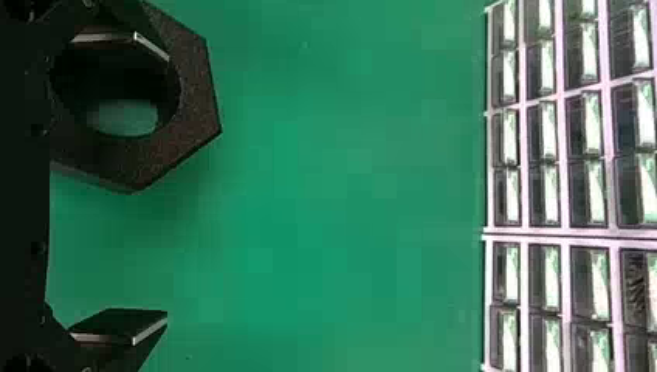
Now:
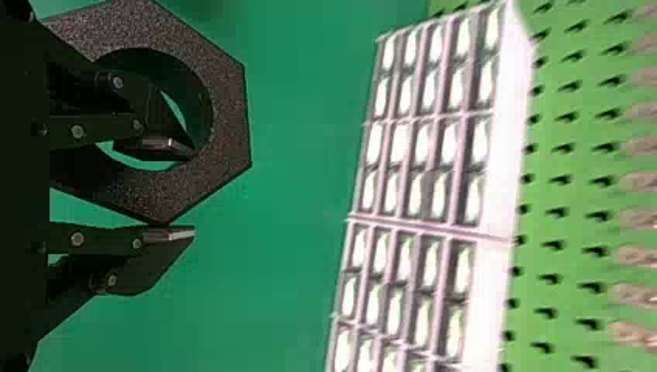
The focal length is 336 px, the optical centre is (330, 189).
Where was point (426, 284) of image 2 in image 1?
[651, 323]
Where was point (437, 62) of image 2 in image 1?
[591, 17]
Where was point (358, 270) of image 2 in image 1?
[515, 305]
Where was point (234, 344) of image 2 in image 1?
out of view
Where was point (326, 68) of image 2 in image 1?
[438, 49]
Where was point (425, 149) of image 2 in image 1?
[594, 131]
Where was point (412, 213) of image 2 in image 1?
[593, 220]
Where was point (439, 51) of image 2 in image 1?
[590, 3]
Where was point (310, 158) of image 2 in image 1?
[436, 163]
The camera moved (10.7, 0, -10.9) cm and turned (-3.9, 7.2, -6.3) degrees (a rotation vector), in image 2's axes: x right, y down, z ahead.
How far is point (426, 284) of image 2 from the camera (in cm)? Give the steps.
Match in image 1: (651, 323)
Lens distortion: small
Corrected for the turn = (651, 323) rotated by (3.9, -7.2, 6.3) degrees = (559, 313)
Disparity in x = 559 - 426 = 133 px
Pixels from centre = 559 - 330 = 229 px
Depth = (focal length * move right - pixels from centre * move ahead) / disparity = (336 * 10.7 - 229 * (-10.9)) / 133 = (3595.2 - (-2496.1)) / 133 = 6091.3 / 133 = 45.8 cm
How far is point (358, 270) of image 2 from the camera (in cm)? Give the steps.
Match in image 1: (515, 305)
Lens distortion: small
Corrected for the turn = (515, 305) rotated by (3.9, -7.2, 6.3) degrees = (449, 290)
Disparity in x = 449 - 358 = 91 px
Pixels from centre = 449 - 330 = 119 px
Depth = (focal length * move right - pixels from centre * move ahead) / disparity = (336 * 10.7 - 119 * (-10.9)) / 91 = (3595.2 - (-1297.1)) / 91 = 4892.3 / 91 = 53.8 cm
